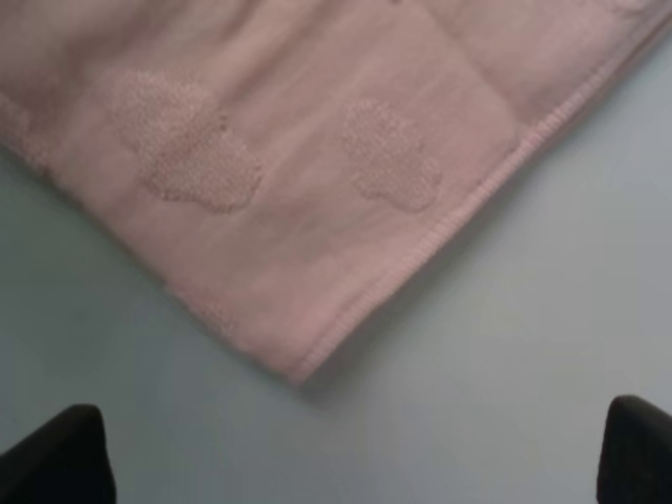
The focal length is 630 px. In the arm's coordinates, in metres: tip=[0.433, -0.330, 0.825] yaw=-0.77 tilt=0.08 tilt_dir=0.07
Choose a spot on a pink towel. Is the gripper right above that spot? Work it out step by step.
Pink towel: pixel (284, 152)
Going straight down, the gripper lands at: (334, 271)
Offset right in the image ≈ -0.014 m
Offset up in the image ≈ 0.035 m
Image right, in the arm's axes = (cos(yaw), sin(yaw)) = (cos(-0.77), sin(-0.77)) = (0.718, -0.696)
Image up, in the arm's axes = (-sin(yaw), cos(yaw)) = (0.696, 0.718)
Move = offset right × image right + offset up × image up = -0.014 × (0.718, -0.696) + 0.035 × (0.696, 0.718) = (0.014, 0.035) m
New position = tip + move = (0.433, -0.330) + (0.014, 0.035) = (0.447, -0.295) m
Distance to move = √(0.014² + 0.035²) = 0.038 m
Lined up (within 0.02 m)? 0.038 ≥ 0.02, so no
